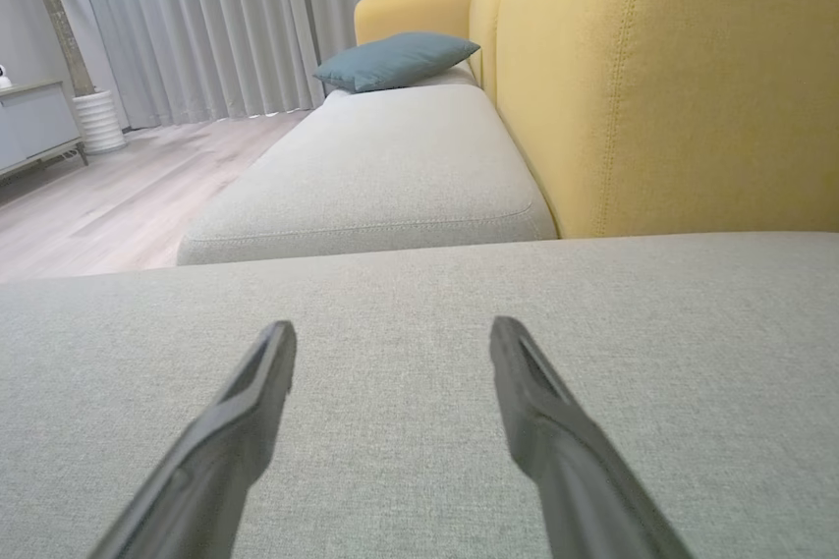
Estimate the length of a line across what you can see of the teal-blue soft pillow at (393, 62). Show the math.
Physical size ~ 52.2 cm
Opposite edges: (327, 82), (468, 40)
Size in the image = sqrt((468 - 327)**2 + (82 - 40)**2) = 147 px
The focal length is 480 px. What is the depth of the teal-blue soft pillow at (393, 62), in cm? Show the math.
Depth = focal length * physical size / size in the image = 480 * 52.2 / 147 = 170.4 cm
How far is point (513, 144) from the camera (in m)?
0.92
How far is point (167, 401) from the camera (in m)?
0.31
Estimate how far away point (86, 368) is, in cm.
35.8
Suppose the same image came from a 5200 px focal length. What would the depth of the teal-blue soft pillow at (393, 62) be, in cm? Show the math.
Depth = focal length * physical size / size in the image = 5200 * 52.2 / 147 = 1846.5 cm
